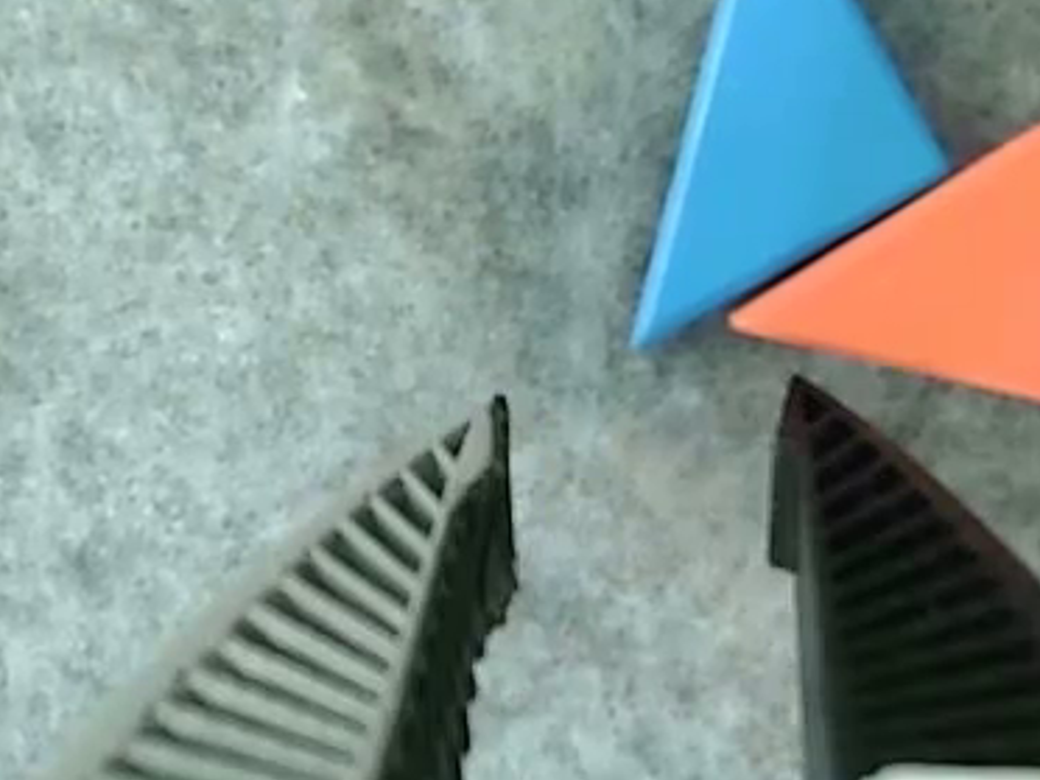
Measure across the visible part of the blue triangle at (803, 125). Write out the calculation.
Real size ≈ 2.4 cm
Endpoints: (691, 96), (945, 162)
Size in pixels = √((945 - 691)² + (162 - 96)²) = 262 px
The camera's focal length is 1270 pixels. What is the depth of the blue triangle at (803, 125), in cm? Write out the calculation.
Distance = focal length · real size / size in pixels = 1270 · 2.4 / 262 = 11.6 cm
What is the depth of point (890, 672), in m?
0.088
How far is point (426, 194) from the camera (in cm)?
12.6
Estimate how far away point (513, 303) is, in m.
0.128
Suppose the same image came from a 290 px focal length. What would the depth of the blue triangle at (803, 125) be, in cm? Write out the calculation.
Distance = focal length · real size / size in pixels = 290 · 2.4 / 262 = 2.7 cm
